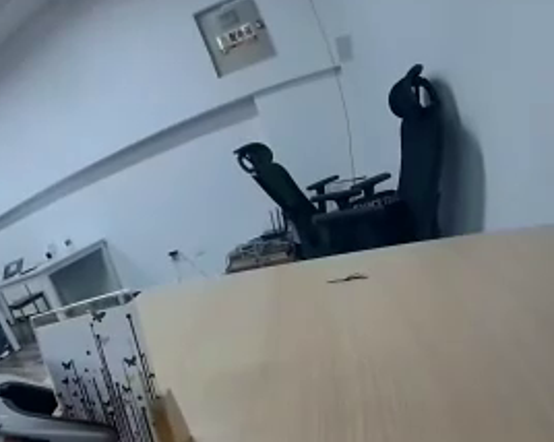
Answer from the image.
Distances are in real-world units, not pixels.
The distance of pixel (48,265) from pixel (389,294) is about 94.6 inches.
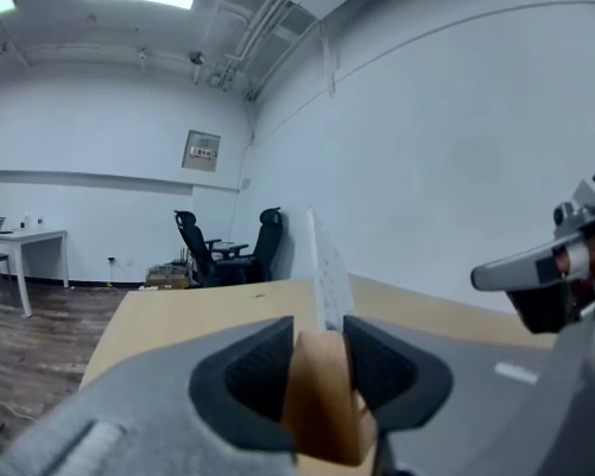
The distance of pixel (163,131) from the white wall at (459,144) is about 111.5 inches.
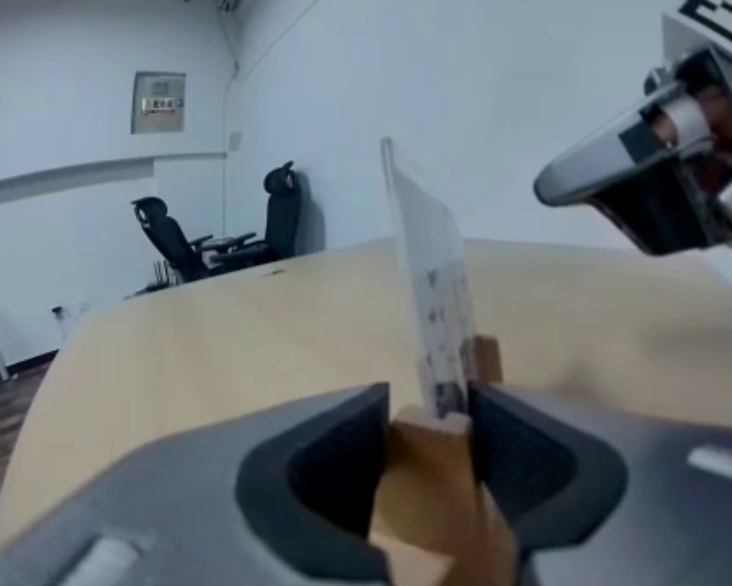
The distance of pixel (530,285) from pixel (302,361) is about 13.7 inches.
